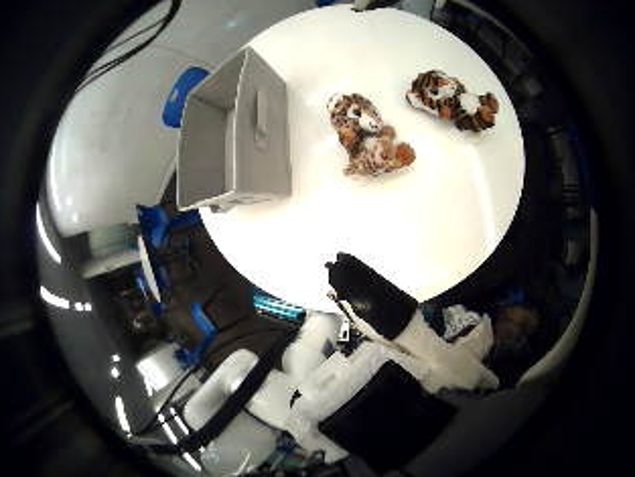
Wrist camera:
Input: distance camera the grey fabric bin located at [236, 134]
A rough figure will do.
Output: 18 cm.
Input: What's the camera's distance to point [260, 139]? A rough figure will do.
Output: 23 cm.
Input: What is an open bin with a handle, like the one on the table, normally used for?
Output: It is normally used for storing and carrying things.
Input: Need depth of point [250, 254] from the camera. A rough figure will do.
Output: 42 cm.
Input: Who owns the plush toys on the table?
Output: Can't tell from the photo.
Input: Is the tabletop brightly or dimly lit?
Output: Brightly lit.
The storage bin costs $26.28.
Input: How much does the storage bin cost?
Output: The storage bin costs $26.28.
